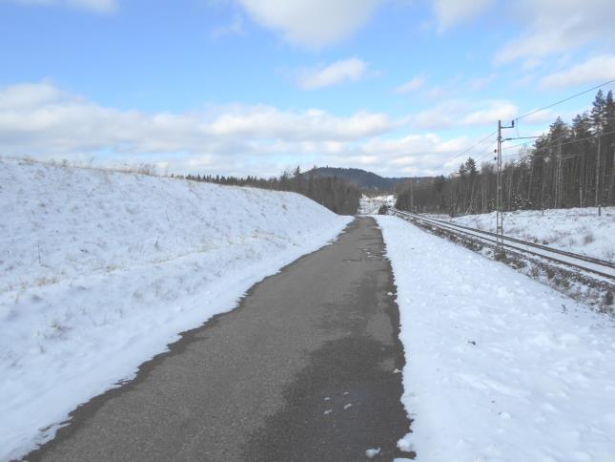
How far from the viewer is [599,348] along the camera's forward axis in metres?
5.82

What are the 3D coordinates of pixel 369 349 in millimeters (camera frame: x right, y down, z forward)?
(1000, 1916, 6159)

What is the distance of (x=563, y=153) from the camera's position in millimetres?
60763

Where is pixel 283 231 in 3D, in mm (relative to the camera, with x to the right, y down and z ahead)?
(-1680, 36, 26908)

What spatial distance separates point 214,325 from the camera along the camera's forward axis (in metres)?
7.28

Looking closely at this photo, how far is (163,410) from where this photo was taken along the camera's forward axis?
13.9 ft

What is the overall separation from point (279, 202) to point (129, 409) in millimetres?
30524

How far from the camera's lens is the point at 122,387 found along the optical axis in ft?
15.9

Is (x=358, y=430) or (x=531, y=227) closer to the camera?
(x=358, y=430)

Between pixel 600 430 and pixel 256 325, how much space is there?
527 cm

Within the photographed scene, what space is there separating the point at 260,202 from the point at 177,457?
27162 mm

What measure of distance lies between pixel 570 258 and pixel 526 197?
65.9 meters

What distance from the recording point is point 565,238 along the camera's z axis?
24604 mm

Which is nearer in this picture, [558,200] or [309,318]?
[309,318]

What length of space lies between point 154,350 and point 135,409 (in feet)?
6.09

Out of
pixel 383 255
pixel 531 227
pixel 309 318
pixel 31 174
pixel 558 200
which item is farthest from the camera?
pixel 558 200

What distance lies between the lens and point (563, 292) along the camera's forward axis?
1173cm

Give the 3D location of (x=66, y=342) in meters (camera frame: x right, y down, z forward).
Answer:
(-3.88, 1.79, 6.14)

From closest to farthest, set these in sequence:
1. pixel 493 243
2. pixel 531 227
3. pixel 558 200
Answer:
pixel 493 243
pixel 531 227
pixel 558 200

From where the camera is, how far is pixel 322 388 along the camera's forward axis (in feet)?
15.8

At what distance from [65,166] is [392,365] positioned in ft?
53.7

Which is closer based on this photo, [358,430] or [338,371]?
[358,430]

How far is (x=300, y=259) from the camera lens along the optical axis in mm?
16407
